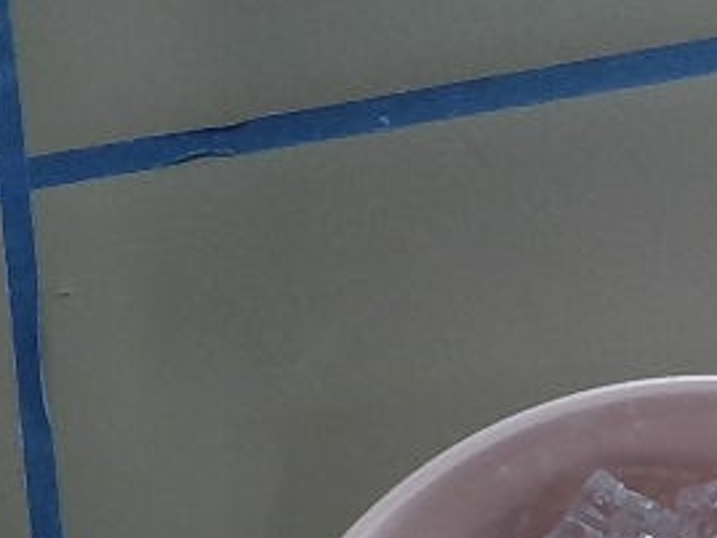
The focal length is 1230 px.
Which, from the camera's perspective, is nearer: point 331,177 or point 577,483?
point 577,483

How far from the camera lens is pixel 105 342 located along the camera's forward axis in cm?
37.1

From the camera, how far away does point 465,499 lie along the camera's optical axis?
26.2 centimetres

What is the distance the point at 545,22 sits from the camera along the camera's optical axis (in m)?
0.358

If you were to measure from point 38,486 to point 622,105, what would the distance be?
0.203m

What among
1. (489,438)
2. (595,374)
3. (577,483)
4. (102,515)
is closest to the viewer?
(489,438)

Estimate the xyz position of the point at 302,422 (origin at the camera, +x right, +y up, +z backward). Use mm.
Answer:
(-16, -44, -356)

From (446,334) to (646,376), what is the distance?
0.058 meters

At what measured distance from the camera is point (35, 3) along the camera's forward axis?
391mm

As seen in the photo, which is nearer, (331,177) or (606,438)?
(606,438)

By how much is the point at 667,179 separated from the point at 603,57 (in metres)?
0.040

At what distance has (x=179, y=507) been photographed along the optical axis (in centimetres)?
36.0

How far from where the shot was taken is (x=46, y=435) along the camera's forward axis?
0.371 meters

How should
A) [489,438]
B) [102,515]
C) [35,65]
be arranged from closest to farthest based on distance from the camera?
1. [489,438]
2. [102,515]
3. [35,65]

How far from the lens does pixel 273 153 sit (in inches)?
14.52

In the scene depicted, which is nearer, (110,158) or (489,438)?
(489,438)

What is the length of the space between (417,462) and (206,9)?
0.488 ft

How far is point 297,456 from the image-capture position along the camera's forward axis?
35.5cm

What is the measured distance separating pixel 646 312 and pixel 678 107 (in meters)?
0.059

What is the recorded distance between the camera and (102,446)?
36.7 centimetres

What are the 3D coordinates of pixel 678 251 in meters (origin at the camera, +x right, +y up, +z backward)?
(0.090, 0.005, -0.340)

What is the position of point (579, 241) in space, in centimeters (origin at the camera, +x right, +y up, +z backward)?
(6.3, 0.8, -34.7)

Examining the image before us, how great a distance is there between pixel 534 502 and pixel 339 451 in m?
0.083
